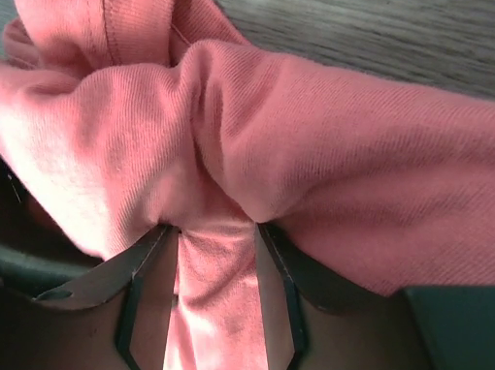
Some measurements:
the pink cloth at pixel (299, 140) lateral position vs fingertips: Right: 2.3cm
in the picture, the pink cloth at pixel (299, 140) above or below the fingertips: Above
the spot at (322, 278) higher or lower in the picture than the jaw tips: Lower
